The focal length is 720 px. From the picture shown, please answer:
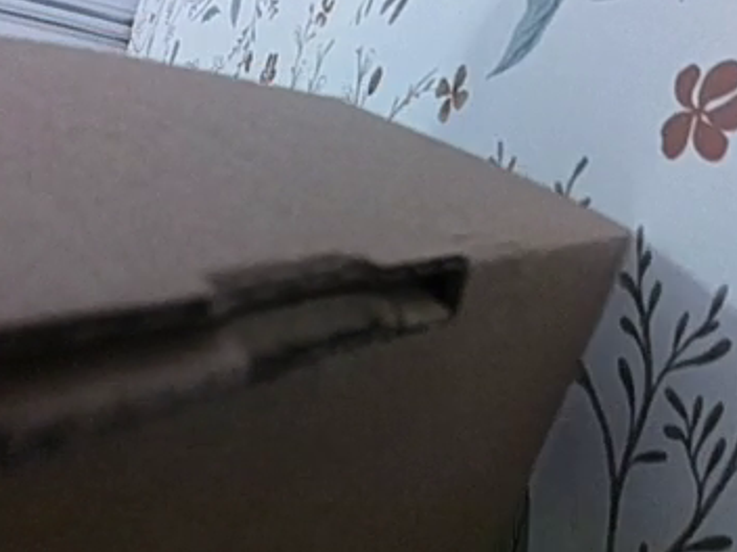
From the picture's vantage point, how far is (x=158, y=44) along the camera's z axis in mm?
504

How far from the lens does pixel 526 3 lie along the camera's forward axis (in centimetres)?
13.4

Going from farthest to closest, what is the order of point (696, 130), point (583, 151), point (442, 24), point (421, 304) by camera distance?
point (442, 24)
point (583, 151)
point (696, 130)
point (421, 304)

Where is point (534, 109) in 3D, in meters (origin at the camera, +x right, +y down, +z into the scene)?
(0.031, -0.031, 0.128)

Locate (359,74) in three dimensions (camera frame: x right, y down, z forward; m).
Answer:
(-0.003, -0.056, 0.195)

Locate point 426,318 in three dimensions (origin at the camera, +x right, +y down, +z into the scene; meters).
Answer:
(0.006, 0.004, 0.071)

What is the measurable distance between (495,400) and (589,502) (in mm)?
29

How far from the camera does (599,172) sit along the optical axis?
11.2 centimetres

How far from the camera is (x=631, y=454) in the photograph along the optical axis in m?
0.098

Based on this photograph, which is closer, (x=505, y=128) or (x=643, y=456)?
(x=643, y=456)

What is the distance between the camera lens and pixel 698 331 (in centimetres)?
9.1

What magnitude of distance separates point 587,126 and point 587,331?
35 mm

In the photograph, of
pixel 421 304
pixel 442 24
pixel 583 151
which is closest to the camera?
pixel 421 304

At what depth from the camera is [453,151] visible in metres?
0.134

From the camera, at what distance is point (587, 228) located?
0.327 ft

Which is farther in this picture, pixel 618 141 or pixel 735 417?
pixel 618 141

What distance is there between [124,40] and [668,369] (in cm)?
73.9

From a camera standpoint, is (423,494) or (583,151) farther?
(583,151)

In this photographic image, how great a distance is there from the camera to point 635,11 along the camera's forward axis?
0.356 feet

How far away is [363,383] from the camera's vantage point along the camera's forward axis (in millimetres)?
67

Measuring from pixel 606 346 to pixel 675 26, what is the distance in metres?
0.052

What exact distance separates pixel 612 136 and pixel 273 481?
0.079 meters

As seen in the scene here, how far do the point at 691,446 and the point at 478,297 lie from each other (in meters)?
0.040
